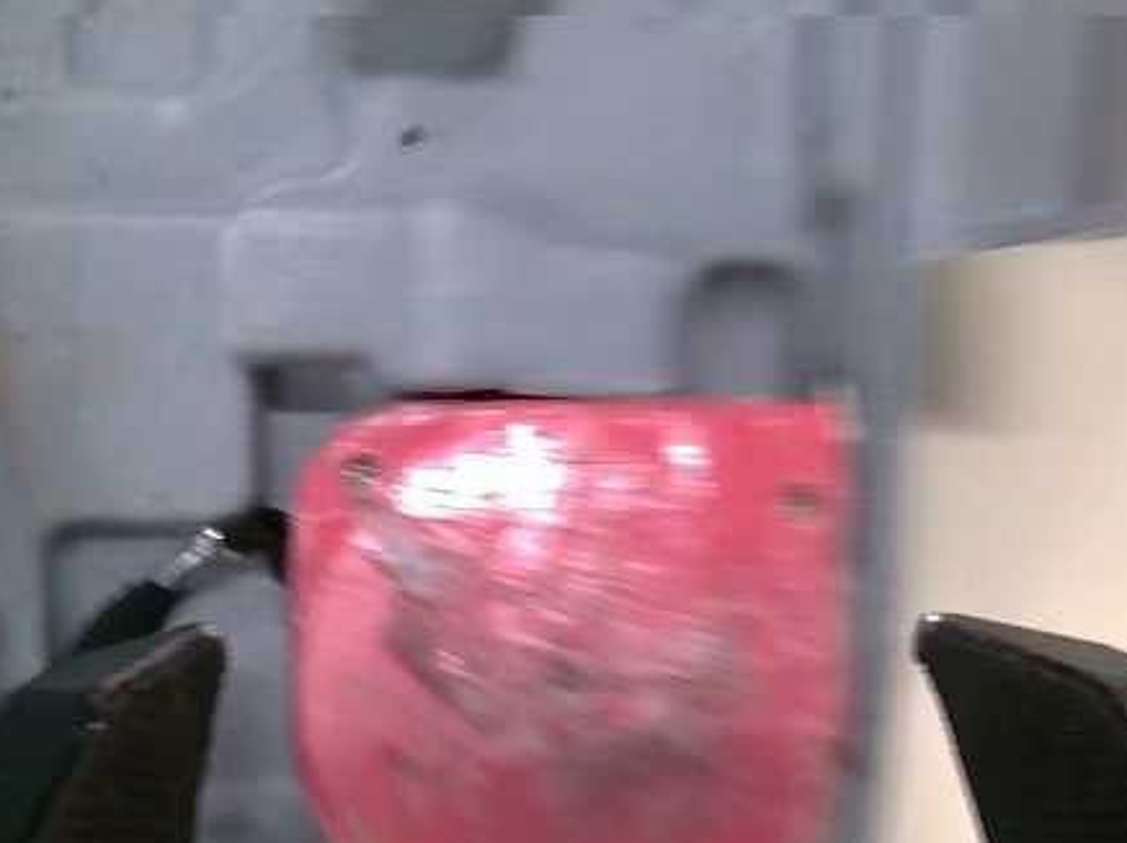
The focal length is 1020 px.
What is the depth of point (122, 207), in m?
0.106
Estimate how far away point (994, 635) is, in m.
0.091
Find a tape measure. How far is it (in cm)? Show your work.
Location: (563, 728)
Edge pixels: (292, 683), (849, 683)
Apparent span = 849 − 292 = 557 px
True span ≈ 5.8 cm
Distance from the camera = focal length × true span ÷ apparent span = 1020 × 5.8 ÷ 557 = 10.6 cm
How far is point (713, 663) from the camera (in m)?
0.103
